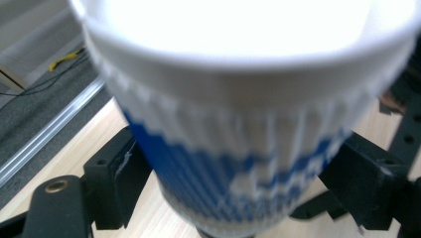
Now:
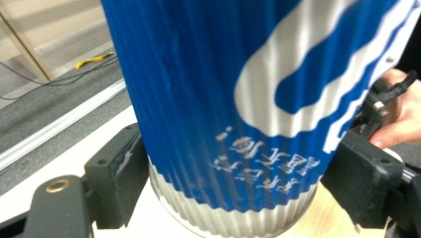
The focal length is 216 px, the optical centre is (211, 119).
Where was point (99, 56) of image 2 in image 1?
[72, 52]
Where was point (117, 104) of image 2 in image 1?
[102, 102]
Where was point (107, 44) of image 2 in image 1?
[78, 37]
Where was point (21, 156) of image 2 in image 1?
[11, 176]
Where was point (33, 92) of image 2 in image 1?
[9, 105]
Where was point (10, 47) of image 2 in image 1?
out of view
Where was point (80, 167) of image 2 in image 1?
hidden
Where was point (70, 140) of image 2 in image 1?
[60, 149]
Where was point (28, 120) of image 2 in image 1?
[10, 136]
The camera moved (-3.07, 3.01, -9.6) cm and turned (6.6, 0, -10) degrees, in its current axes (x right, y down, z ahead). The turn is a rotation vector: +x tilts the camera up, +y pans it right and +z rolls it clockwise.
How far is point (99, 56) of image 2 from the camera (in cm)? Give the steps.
Same point in image 1: (72, 52)
Lens distortion: small
With the camera's turn undone = (72, 52) rotated by (-6.6, 0, 10) degrees = (88, 56)
Parallax in x = 88 - 99 = -11 px
Pixels from centre = 88 - 211 = -123 px
Depth = (focal length * move right - pixels from centre * move ahead) / parallax = (216 * (-3.07) - (-123) * (-9.6)) / (-11) = (-663.12 - 1180.8) / (-11) = -1843.92 / (-11) = 167.6 cm
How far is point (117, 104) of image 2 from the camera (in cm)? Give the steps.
Same point in image 1: (102, 102)
Lens distortion: small
With the camera's turn undone = (102, 102) rotated by (-6.6, 0, 10) degrees = (105, 108)
Parallax in x = 105 - 117 = -12 px
Pixels from centre = 105 - 211 = -106 px
Depth = (focal length * move right - pixels from centre * move ahead) / parallax = (216 * (-3.07) - (-106) * (-9.6)) / (-12) = (-663.12 - 1017.6) / (-12) = -1680.72 / (-12) = 140.1 cm
